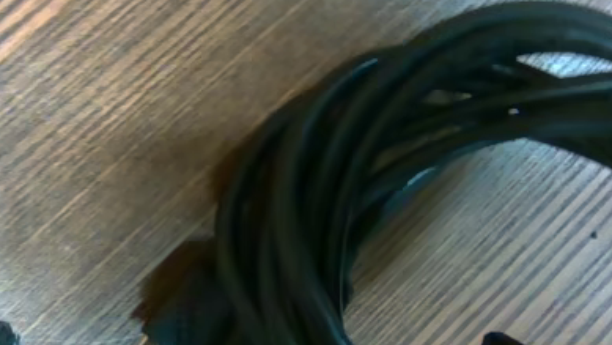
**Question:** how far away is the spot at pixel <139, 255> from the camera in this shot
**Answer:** 11.7 cm

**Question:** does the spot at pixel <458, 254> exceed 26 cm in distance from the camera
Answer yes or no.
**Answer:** no

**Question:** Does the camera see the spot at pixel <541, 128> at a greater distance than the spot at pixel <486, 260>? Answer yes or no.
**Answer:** no

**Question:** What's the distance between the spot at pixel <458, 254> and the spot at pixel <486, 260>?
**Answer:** 1.1 cm

